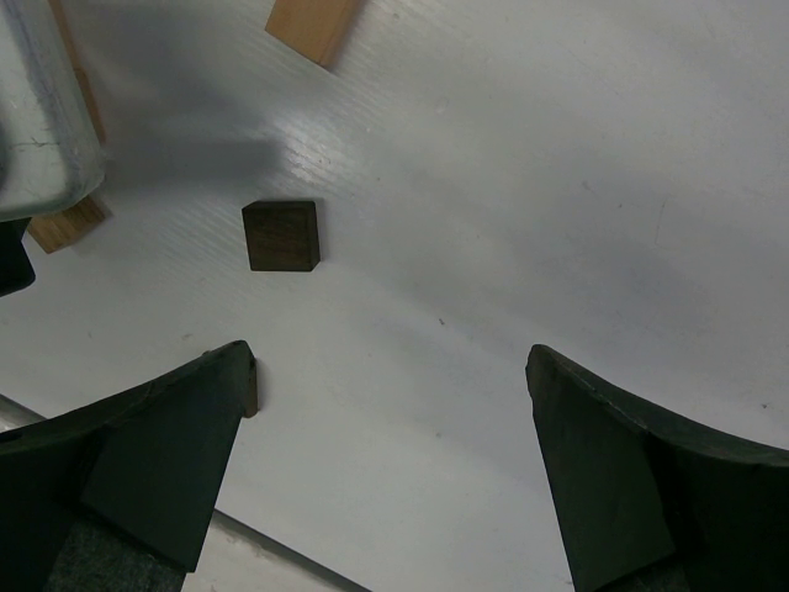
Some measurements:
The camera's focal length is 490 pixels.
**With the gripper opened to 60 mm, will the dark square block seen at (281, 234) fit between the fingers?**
Yep.

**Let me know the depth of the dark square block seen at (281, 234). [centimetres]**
21.7 cm or so.

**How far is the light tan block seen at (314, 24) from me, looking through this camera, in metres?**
That's 0.182 m.

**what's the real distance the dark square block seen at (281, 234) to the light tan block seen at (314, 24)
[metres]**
roughly 0.086 m

